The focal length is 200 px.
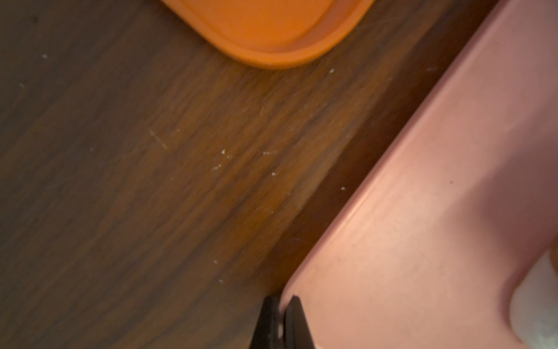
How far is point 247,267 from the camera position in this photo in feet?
0.291

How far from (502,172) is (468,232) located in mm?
28

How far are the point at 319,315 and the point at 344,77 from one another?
0.098m

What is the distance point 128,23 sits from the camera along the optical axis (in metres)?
0.068

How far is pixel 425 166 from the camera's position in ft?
0.272

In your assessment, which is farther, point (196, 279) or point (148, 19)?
point (196, 279)

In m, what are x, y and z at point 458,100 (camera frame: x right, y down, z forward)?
(0.071, -0.030, 0.077)

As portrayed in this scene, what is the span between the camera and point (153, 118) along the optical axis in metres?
0.074

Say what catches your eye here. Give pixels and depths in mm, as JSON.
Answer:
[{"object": "wooden table", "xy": [151, 181], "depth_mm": 79}]

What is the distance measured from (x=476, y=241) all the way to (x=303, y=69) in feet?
0.355

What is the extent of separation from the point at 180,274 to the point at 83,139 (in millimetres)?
64

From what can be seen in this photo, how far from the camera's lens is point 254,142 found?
0.077 m

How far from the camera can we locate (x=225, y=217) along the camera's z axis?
0.084 meters

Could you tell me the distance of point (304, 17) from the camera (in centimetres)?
6.9

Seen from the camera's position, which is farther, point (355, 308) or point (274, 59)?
point (355, 308)

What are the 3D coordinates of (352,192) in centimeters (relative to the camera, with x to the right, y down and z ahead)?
(3.1, 0.5, 8.2)

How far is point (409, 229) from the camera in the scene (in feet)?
0.293

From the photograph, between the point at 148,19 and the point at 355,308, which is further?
the point at 355,308
